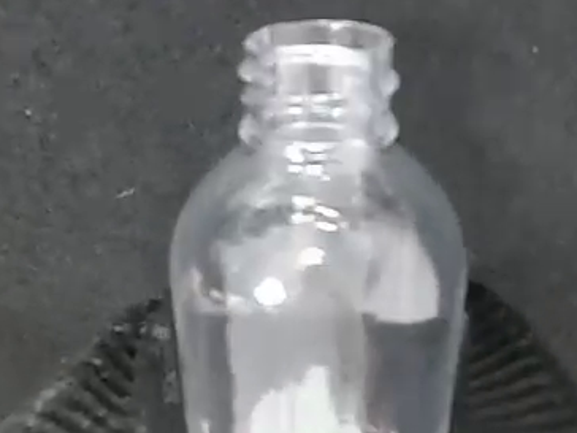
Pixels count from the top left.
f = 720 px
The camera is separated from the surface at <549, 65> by 0.108 metres.
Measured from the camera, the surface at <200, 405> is 0.116 metres away.
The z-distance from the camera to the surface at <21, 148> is 0.113 metres.
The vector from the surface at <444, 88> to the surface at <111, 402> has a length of 0.067 metres.
